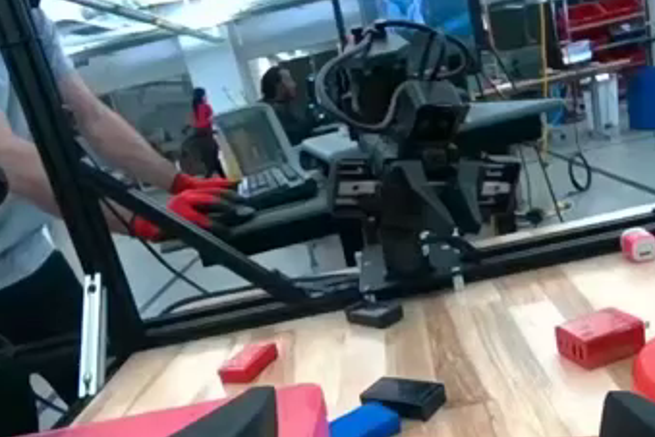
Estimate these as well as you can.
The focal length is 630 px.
Counting items across the picture from one side, which side, right or left, should you count from for the red block seen at (599, 337) to be counted before the blue block seen at (368, 424)? -> Right.
Which way would a fan aimed from the blue block seen at (368, 424) at the red block seen at (599, 337) push the air, left or right as seen by the camera? -> Right.
If the photo were rotated 90 degrees clockwise, which would be further left: the red block seen at (599, 337) or the blue block seen at (368, 424)? -> The blue block.
